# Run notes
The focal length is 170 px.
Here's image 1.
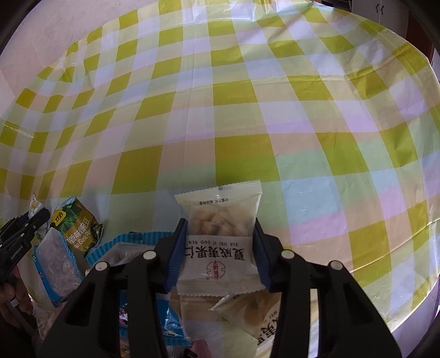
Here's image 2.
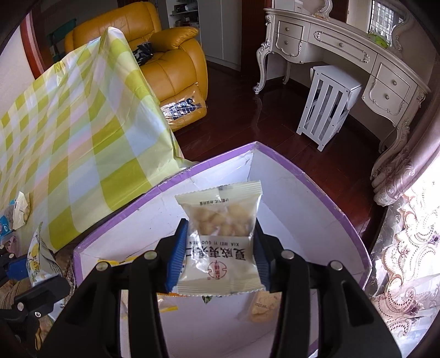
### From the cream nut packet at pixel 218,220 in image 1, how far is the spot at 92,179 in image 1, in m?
It's about 0.17 m.

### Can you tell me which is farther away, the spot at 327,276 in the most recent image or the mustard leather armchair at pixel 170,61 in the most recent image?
The mustard leather armchair at pixel 170,61 in the most recent image, by depth.

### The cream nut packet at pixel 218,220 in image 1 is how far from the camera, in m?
I'd estimate 0.11 m.

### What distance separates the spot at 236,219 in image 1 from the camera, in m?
0.11 m, roughly.

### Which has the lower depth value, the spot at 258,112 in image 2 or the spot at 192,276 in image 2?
The spot at 192,276 in image 2 is closer to the camera.

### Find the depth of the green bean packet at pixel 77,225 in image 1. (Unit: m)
About 0.11 m from the camera.

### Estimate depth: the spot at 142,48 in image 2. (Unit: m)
It's roughly 0.86 m from the lens.

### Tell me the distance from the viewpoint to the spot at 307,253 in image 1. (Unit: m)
Roughly 0.11 m from the viewpoint.

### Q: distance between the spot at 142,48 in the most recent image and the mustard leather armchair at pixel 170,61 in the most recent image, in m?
That's roughly 0.42 m.

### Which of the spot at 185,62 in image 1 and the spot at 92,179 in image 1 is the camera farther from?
The spot at 185,62 in image 1 is farther.

